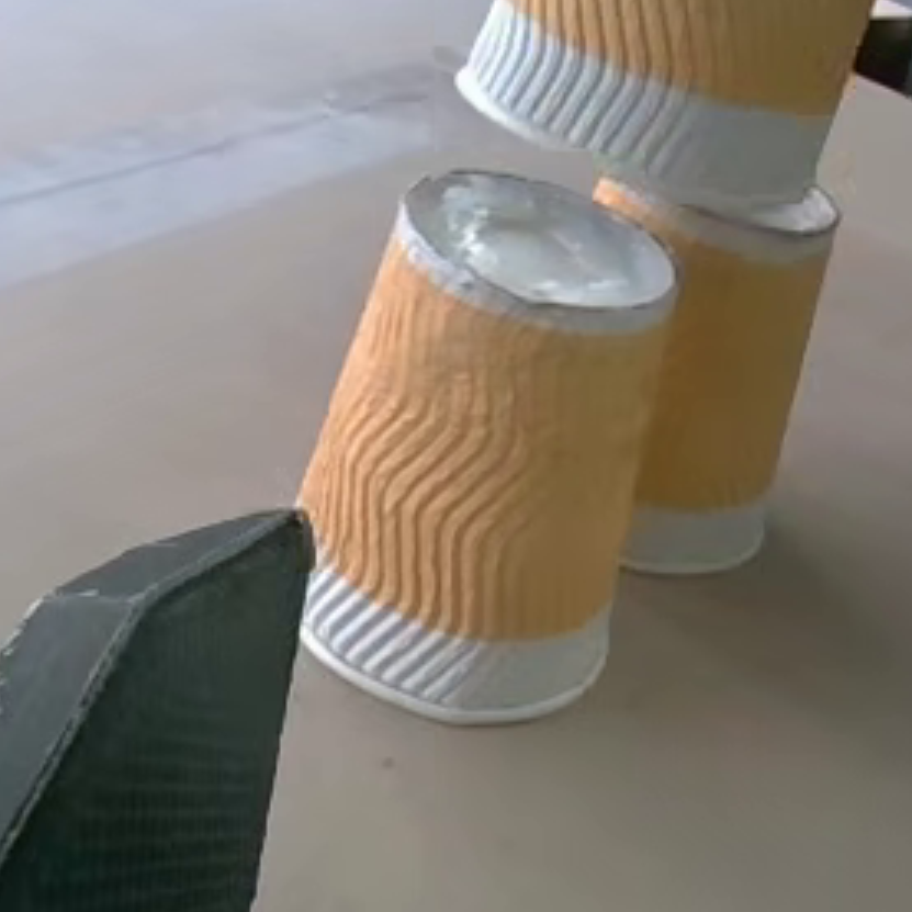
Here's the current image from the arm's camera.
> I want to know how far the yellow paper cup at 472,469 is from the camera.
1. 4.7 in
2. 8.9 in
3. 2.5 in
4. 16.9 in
2. 8.9 in
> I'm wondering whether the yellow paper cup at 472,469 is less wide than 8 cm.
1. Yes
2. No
1. Yes
